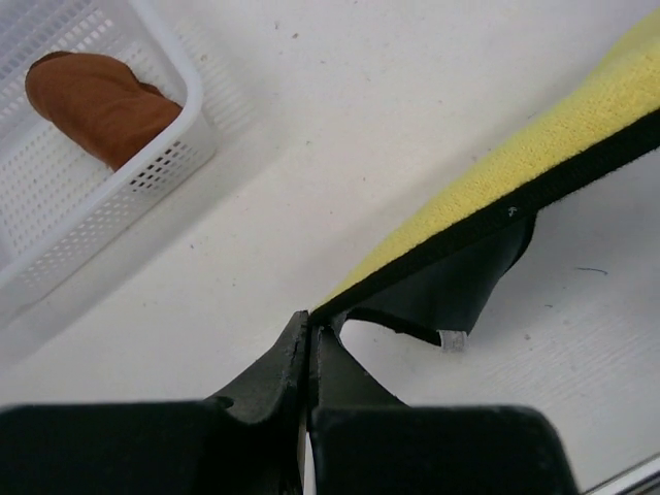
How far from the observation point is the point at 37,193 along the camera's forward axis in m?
0.466

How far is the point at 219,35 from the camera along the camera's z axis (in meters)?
0.451

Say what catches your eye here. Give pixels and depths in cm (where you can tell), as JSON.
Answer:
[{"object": "basket", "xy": [170, 165], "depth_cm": 37.3}, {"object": "yellow towel", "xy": [536, 144]}]

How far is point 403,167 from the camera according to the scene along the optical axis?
378 millimetres

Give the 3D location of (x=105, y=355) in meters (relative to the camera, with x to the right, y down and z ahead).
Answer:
(-0.240, 0.108, 0.413)

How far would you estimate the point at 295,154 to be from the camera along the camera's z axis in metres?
0.405

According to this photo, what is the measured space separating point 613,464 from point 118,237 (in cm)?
49.9

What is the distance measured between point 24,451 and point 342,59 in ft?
1.433

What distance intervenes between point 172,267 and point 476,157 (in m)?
0.318

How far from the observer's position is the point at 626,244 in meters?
0.325

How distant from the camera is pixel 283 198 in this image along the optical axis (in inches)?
15.72

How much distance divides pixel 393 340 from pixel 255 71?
31.6 centimetres

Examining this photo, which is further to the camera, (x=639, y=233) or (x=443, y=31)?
(x=443, y=31)

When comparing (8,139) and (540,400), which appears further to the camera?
(8,139)

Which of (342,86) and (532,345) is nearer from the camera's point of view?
(532,345)

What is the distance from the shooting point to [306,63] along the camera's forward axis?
42.0 cm

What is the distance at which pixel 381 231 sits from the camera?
372mm

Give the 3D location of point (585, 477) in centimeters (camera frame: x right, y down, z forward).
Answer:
(18.7, 17.1, 30.0)
